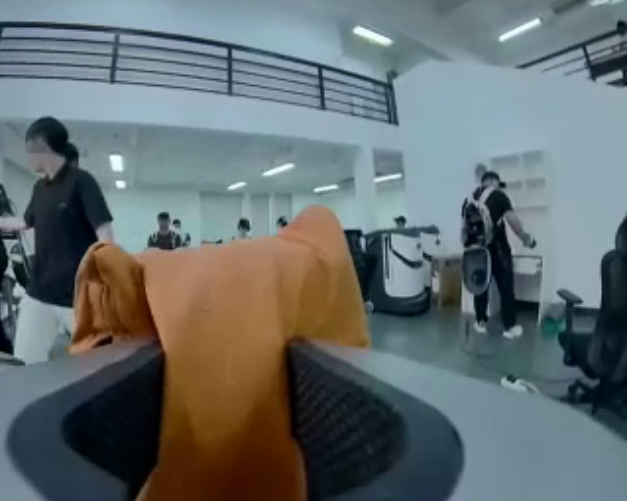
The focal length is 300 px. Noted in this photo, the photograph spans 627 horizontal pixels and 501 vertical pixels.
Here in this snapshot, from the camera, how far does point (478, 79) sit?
11.793 feet

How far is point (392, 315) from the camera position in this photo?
3.78m

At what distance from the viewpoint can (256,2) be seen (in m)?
3.46

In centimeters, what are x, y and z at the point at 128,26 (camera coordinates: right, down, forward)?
(-219.5, -276.2, 252.7)

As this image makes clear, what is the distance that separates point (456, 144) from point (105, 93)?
4.63 meters

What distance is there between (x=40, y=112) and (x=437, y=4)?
783.9cm

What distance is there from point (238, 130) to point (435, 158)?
293.7 centimetres

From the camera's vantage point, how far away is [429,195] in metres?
4.49

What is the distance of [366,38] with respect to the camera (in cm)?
609.7

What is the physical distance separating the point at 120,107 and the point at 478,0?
7.48 metres

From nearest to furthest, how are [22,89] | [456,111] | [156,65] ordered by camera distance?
[22,89] → [156,65] → [456,111]

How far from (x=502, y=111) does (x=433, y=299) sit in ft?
8.47

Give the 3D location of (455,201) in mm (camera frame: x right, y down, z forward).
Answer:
(2012, -631, 4136)

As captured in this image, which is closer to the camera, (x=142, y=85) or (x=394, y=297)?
(x=142, y=85)

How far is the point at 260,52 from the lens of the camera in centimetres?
348.6

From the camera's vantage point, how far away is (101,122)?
246.0 cm

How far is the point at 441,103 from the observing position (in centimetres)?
413.4

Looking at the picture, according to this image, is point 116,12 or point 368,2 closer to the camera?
point 116,12

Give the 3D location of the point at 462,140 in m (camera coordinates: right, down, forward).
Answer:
(2.153, -1.446, 3.935)

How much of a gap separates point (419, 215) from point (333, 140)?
1.80 meters

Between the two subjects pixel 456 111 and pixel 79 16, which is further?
pixel 456 111

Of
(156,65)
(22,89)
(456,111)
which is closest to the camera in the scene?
(22,89)

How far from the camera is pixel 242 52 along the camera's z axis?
3.38 m
